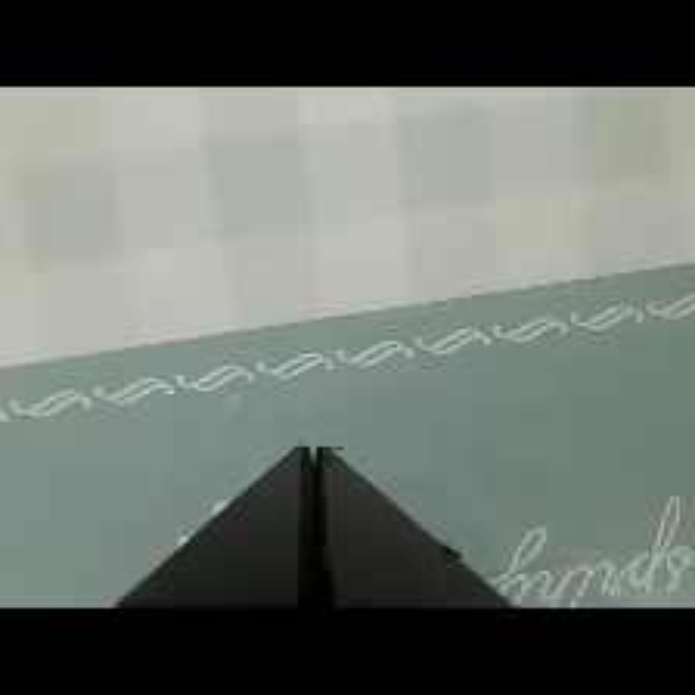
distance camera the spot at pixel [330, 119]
About 31.0 centimeters from the camera.
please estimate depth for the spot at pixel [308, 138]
Close to 31.0 centimeters.
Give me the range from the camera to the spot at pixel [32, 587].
About 32.6 centimeters from the camera.
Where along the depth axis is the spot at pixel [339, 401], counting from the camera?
32.7 centimeters from the camera.
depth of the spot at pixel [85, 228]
30.7 centimeters.
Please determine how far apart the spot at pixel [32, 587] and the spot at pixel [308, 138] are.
They're about 22.8 centimeters apart.
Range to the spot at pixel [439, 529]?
Looks like 33.9 centimeters.
